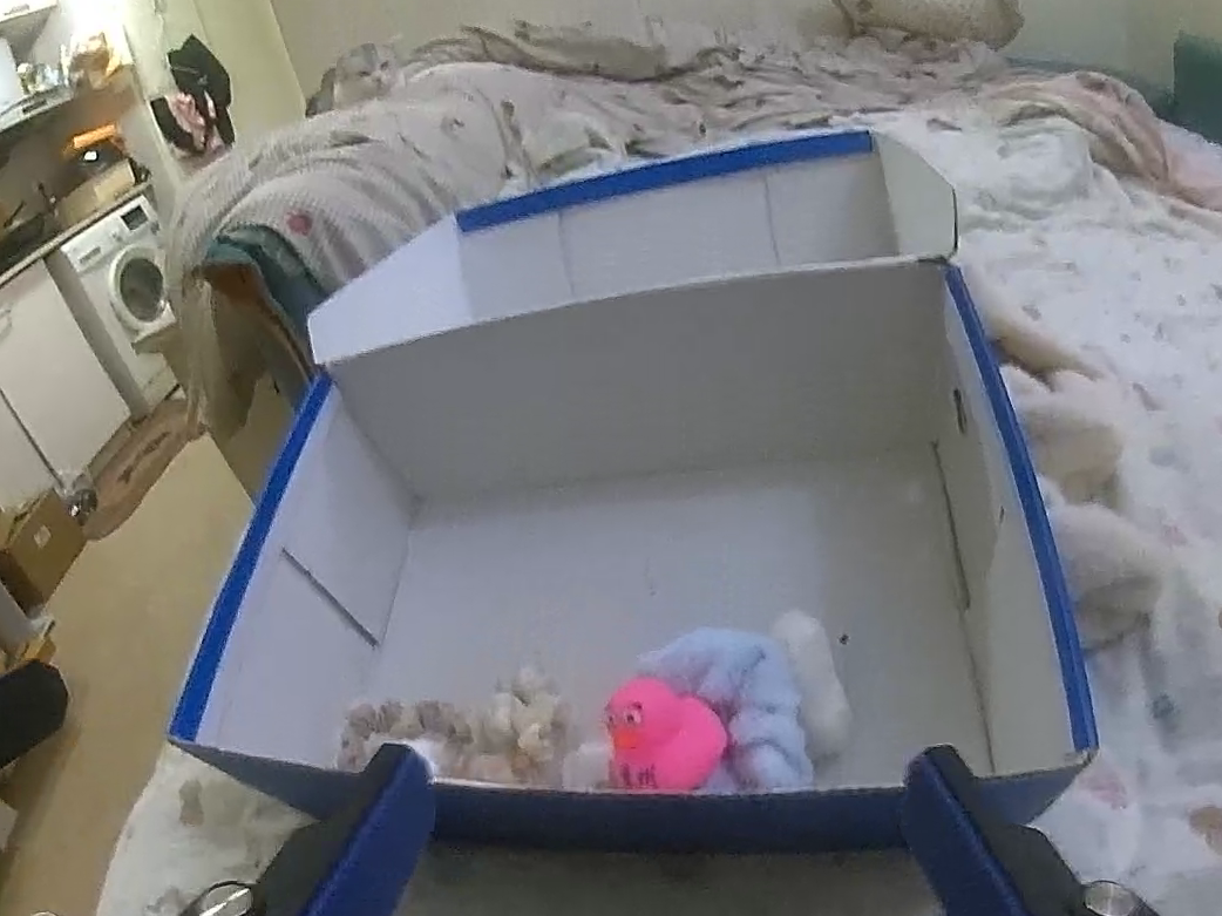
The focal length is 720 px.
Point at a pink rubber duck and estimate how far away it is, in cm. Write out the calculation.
Pixel: (667, 730)
Edges: (608, 734), (727, 734)
Apparent span = 727 - 608 = 119 px
Physical span ~ 4.5 cm
Depth = focal length * physical span / apparent span = 720 * 4.5 / 119 = 27.2 cm
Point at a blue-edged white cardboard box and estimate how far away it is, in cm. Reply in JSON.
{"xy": [667, 412], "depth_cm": 38.4}
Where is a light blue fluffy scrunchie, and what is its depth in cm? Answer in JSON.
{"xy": [754, 704], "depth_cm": 27.3}
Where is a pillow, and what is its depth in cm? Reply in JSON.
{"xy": [920, 0], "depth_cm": 109.8}
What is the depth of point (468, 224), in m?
0.536
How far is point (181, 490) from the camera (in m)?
1.732
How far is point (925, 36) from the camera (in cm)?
116.8
